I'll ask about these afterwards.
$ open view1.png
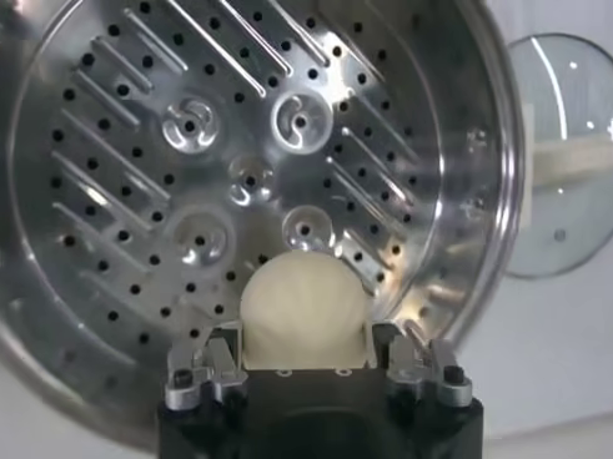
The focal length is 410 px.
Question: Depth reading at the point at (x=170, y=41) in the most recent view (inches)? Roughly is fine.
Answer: About 10 inches from the camera.

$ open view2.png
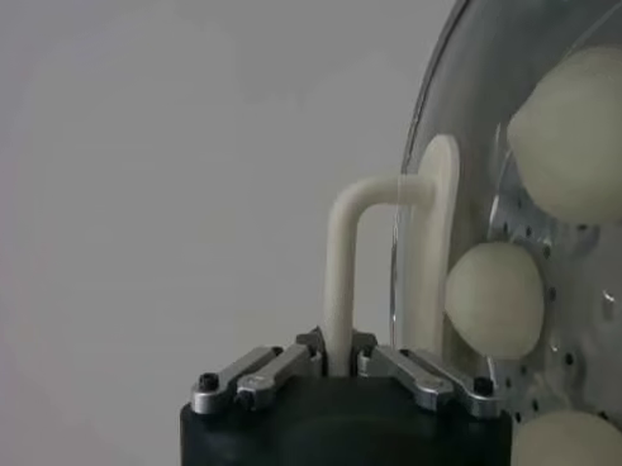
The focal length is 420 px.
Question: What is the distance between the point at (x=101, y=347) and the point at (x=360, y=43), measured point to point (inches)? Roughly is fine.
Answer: About 20 inches.

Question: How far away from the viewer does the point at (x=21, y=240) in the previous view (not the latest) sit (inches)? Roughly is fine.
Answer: 9 inches, roughly.

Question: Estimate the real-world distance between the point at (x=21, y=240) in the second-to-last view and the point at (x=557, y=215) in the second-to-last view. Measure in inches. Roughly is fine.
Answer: Best guess: 22 inches.

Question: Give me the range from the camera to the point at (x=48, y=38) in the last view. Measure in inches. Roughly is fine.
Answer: Looks like 19 inches.

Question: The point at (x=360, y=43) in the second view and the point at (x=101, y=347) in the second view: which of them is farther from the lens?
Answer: The point at (x=101, y=347) in the second view is more distant.

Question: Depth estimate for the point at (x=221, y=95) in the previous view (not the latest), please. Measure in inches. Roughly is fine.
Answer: I'd estimate 10 inches.

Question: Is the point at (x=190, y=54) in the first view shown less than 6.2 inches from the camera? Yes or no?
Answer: No

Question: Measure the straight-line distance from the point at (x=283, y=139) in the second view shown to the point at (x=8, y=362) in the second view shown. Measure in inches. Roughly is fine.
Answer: I'd say 18 inches.

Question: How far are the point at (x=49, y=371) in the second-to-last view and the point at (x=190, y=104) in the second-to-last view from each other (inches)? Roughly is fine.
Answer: I get 7 inches.

